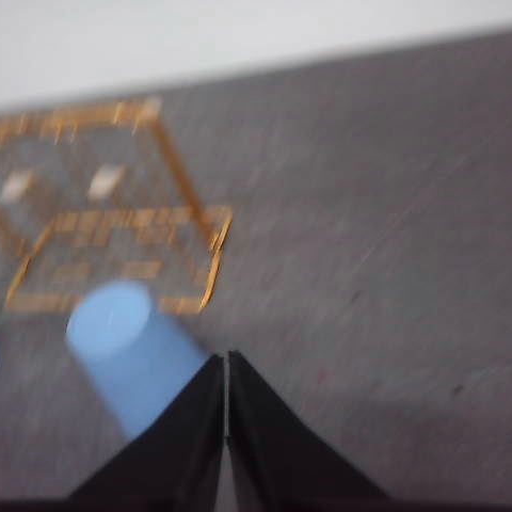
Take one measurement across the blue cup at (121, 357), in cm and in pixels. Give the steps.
True size ≈ 6.6 cm
Edges: (91, 385), (167, 315)
Size in pixels = √((167 - 91)² + (385 - 315)²) = 103 px
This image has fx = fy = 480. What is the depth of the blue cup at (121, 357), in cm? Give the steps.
Distance from the camera = focal length × true size / size in pixels = 480 × 6.6 / 103 = 30.8 cm
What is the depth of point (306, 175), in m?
0.531
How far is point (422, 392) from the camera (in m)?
0.334
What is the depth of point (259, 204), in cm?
51.8
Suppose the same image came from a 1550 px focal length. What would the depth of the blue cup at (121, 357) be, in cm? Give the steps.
Distance from the camera = focal length × true size / size in pixels = 1550 × 6.6 / 103 = 99.3 cm
